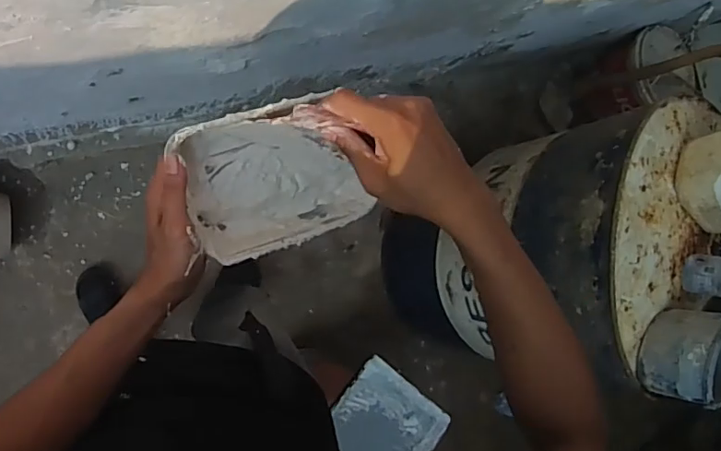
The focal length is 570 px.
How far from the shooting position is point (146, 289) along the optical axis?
1.380 ft

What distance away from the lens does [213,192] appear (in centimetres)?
47.4

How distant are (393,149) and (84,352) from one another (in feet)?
0.902

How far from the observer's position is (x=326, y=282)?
163.4 cm

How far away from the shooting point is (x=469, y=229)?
0.399m

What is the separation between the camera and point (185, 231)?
41.2 centimetres

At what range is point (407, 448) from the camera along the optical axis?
3.931 ft

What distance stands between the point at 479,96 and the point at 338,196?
4.635 ft

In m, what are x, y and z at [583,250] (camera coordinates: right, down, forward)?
(0.387, 0.059, 0.923)

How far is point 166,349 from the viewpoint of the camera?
51.9 cm

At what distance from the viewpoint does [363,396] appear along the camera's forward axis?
3.765 ft

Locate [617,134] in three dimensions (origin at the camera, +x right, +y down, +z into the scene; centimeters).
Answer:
(48.8, -13.6, 97.0)

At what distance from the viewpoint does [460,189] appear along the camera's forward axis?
40.3 cm

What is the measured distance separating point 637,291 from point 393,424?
566mm

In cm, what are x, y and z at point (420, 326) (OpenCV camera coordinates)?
(19.8, 31.5, 174.3)
